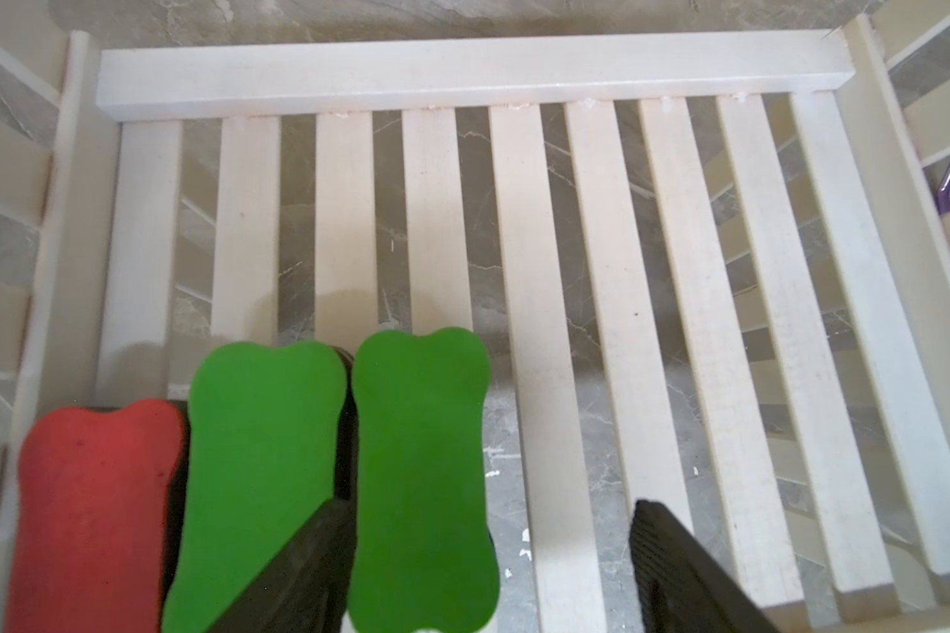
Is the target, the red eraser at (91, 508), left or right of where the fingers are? left
